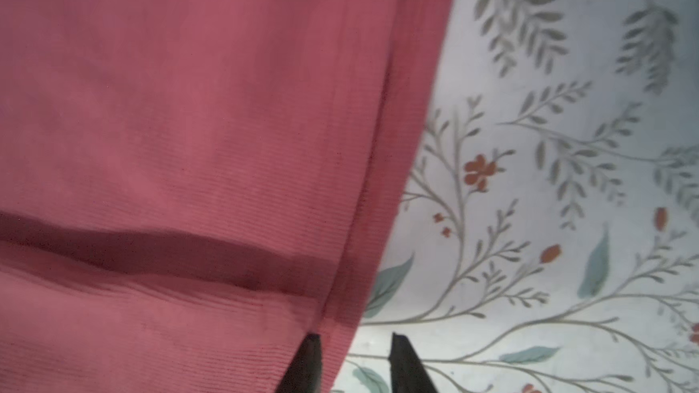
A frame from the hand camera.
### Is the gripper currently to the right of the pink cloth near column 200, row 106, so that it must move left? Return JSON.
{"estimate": true}

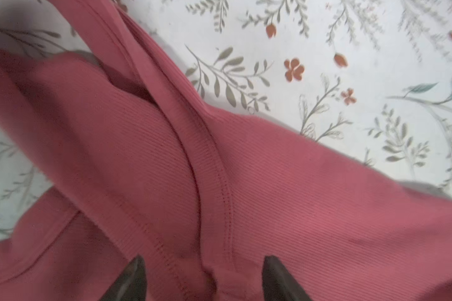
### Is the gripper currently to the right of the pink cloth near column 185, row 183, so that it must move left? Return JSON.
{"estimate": true}

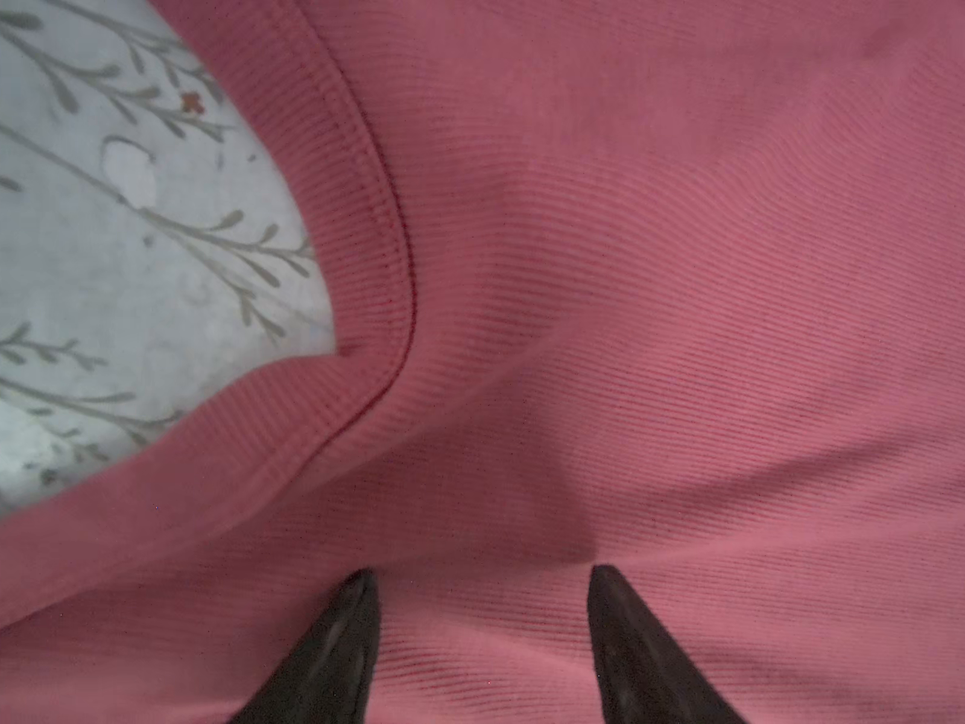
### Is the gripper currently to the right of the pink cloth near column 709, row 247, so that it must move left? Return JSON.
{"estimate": false}

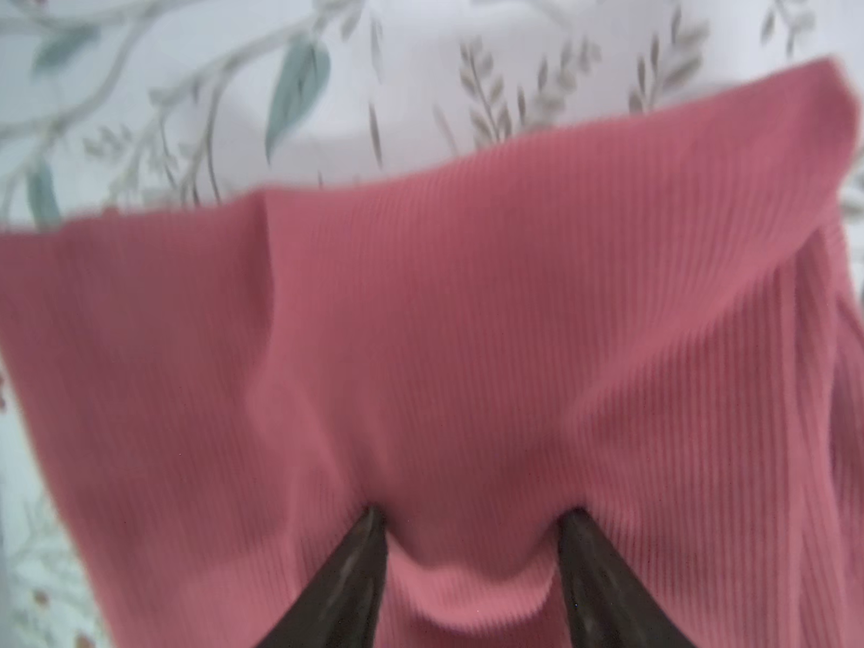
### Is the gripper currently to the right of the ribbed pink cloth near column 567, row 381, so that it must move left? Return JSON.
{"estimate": false}

